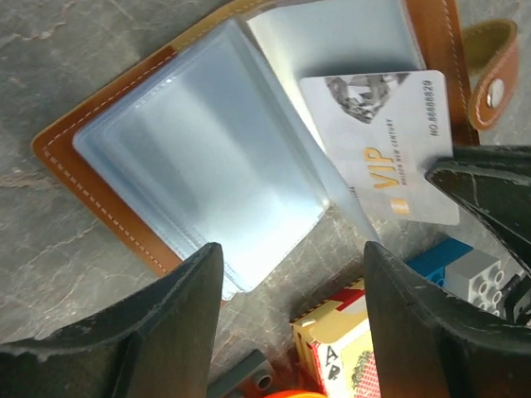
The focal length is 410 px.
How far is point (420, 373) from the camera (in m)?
0.08
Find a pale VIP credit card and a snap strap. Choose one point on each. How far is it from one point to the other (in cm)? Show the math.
Pale VIP credit card: at (386, 146), depth ≈ 16.6 cm
Snap strap: at (495, 77), depth ≈ 13.2 cm
Difference in the image plane ≈ 3.3 cm
Depth difference = 16.6 - 13.2 = 3.4 cm
Total distance = √(difference in the image plane² + depth difference²) = √(3.3² + 3.4²) = 4.7 cm
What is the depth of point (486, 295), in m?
0.26
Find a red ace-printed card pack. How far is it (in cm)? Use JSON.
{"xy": [345, 351], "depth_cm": 22.4}
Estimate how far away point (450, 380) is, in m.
0.07
